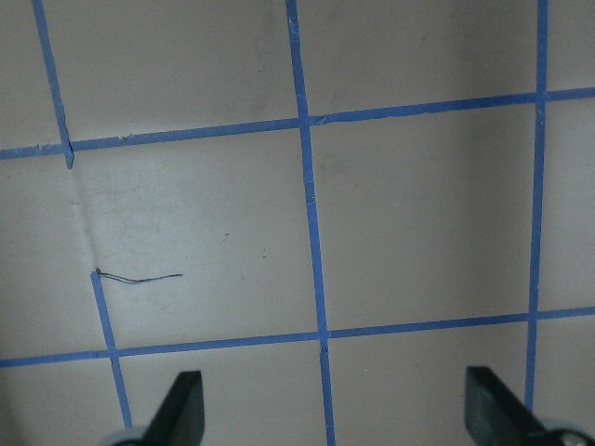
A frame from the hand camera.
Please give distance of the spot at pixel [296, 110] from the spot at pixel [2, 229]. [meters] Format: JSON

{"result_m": 0.347}

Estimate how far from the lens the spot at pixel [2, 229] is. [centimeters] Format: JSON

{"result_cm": 46.9}

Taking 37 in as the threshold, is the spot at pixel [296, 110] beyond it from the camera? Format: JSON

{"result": false}

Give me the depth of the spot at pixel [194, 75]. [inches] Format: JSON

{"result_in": 16.9}

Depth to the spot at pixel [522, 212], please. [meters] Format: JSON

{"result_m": 0.463}

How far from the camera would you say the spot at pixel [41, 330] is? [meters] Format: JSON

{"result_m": 0.498}

